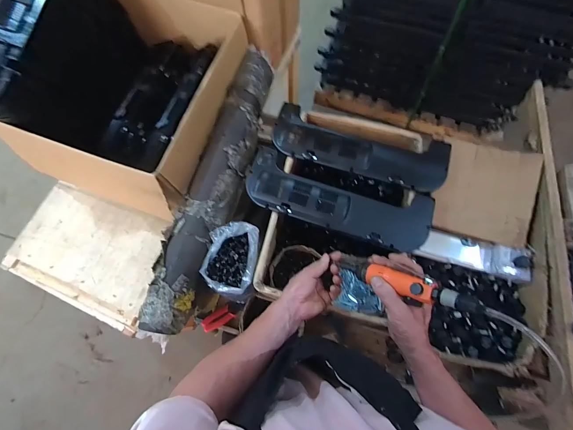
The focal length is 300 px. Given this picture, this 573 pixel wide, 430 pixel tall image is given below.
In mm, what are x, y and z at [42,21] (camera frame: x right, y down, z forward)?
(-612, -485, 741)

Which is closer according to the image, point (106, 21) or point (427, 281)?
point (427, 281)

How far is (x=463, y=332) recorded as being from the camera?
743mm

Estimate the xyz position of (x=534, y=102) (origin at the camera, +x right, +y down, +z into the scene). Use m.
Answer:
(0.736, -0.333, 0.887)

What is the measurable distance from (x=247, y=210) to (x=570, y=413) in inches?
36.86

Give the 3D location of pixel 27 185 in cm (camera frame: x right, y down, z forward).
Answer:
(-152.5, -17.6, 174.0)

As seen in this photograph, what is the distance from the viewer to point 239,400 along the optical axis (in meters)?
0.47

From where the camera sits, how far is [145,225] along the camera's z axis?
99.3 centimetres

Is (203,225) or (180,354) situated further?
(180,354)

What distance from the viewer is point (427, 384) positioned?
1.561 feet

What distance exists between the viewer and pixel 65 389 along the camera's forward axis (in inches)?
58.64

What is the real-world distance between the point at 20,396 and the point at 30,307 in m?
0.43

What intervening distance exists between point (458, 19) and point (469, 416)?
1.36 metres

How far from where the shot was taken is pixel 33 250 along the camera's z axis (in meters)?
0.96

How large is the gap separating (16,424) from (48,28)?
1.83 meters

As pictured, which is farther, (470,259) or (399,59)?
(399,59)

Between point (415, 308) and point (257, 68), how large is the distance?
793 mm

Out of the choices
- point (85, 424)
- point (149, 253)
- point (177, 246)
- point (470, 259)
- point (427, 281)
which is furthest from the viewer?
point (85, 424)

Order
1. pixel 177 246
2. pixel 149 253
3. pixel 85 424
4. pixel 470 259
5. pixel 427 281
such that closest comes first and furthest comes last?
pixel 427 281, pixel 177 246, pixel 470 259, pixel 149 253, pixel 85 424

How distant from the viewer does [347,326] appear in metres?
0.90

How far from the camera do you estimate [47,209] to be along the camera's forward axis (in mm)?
1001

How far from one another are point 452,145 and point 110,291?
3.607ft

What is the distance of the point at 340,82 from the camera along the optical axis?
1.78 metres
